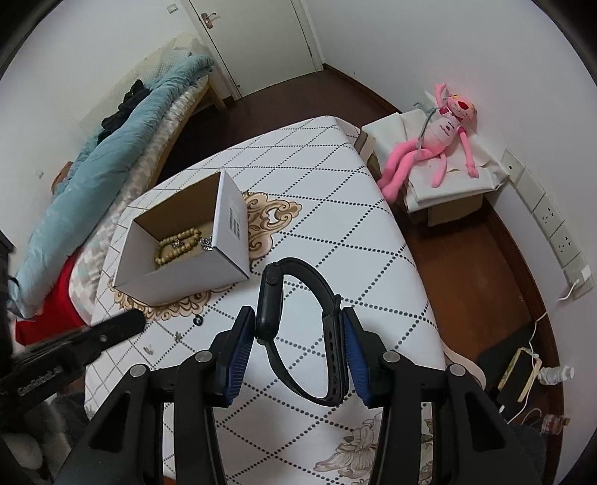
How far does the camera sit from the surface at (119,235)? Somewhere near 42.3 cm.
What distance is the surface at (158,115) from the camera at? The surface at (158,115) sits about 75.8 cm away.
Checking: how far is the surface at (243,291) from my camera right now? 25.0 cm.
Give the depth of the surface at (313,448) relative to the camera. The surface at (313,448) sits about 14.9 cm away.
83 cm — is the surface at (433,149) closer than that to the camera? Yes.
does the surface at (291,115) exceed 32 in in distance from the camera Yes.
